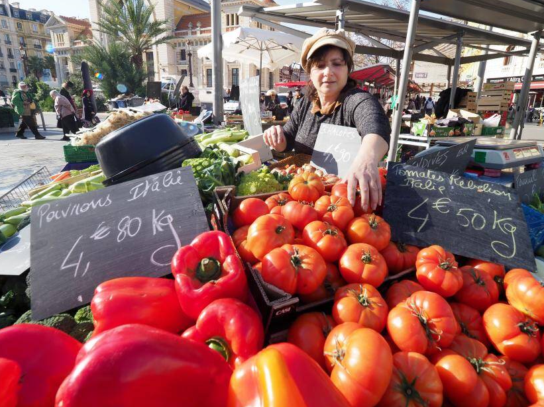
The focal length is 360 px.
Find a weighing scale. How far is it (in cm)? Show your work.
Location: (498, 151)
Edge pixels: (435, 141), (542, 157)
Size in pixels = √((542 − 435)² + (157 − 141)²) = 108 px
Physical size ≈ 33.1 cm
Distance = focal length × physical size / size in pixels = 360 × 33.1 / 108 = 110.3 cm
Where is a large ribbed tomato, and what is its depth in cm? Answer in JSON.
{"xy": [359, 364], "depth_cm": 39.3}
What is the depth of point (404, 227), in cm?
61.8
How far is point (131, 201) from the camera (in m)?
0.595
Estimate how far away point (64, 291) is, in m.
0.508
